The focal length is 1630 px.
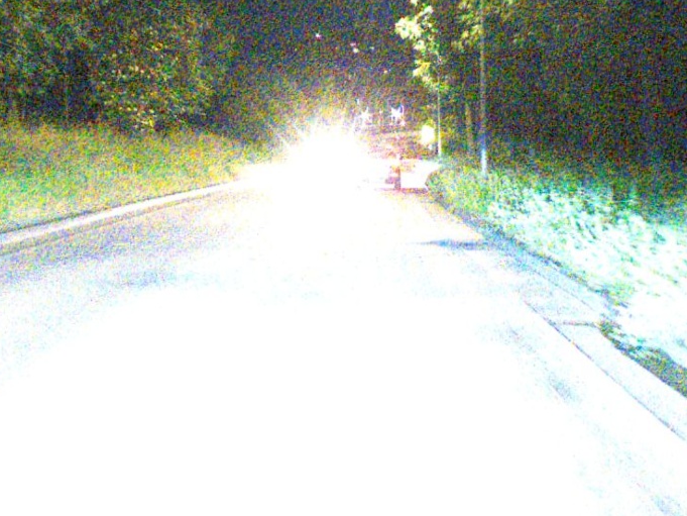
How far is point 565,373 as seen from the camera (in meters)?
11.1

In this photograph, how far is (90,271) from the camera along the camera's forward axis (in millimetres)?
19755

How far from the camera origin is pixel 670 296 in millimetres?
11340

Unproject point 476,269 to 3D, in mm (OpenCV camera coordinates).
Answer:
(1662, 128, 20330)

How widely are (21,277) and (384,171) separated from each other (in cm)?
4118

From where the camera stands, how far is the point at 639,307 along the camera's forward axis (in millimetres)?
11919

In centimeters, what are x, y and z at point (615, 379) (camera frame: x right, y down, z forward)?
(180, 76, 1080)

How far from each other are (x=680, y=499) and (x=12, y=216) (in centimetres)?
2018

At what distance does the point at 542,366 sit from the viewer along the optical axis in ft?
37.2

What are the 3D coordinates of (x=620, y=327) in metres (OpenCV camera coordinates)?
(2.34, 0.55, 13.77)

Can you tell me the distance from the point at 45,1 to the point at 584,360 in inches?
976

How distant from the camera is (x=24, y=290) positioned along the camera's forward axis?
17393 mm

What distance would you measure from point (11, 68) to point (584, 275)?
20.3 m

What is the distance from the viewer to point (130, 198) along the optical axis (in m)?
39.2

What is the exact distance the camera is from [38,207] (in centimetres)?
2831

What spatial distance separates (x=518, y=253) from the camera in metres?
22.2
